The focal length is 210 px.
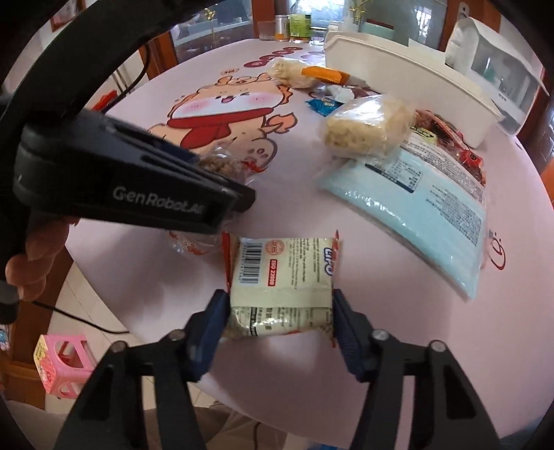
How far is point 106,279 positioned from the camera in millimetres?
127

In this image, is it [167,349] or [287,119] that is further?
[287,119]

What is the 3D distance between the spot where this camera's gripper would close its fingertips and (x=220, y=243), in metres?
0.050

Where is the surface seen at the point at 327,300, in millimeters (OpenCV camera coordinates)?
(25, 31, 103)

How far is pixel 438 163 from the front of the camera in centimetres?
13.2

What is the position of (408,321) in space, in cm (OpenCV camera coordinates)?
(8.3, 5.3, 10.8)

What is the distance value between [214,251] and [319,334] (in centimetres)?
8.3

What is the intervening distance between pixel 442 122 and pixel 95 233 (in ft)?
1.315

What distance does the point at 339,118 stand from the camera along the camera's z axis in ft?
0.448

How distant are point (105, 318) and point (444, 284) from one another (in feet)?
4.161

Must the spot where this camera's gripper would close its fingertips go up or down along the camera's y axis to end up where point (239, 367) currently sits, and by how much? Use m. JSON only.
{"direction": "down", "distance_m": 0.035}

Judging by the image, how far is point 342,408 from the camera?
86 mm

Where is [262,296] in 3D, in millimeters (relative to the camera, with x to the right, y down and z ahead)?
(-8, 30, 106)

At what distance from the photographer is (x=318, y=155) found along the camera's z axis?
17.5 cm

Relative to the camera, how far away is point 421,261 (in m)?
0.127

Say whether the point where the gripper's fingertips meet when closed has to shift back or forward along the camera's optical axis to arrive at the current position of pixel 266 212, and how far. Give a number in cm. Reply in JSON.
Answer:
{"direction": "forward", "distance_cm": 1.9}

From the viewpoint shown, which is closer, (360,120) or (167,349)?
(167,349)

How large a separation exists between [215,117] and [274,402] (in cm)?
27.5

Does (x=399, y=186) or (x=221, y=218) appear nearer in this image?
(x=221, y=218)

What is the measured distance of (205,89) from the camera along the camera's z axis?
26.9 centimetres

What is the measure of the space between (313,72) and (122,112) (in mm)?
367

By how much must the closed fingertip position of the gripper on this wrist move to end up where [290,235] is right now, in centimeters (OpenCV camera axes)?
(0.7, -3.9, 1.0)

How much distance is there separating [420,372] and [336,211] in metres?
0.117

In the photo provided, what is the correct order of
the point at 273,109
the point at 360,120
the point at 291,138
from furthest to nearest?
the point at 273,109, the point at 291,138, the point at 360,120

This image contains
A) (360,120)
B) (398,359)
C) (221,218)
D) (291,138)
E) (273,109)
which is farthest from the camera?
(273,109)

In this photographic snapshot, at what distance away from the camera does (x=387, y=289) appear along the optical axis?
0.119 meters

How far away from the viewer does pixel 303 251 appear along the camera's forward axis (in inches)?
4.62
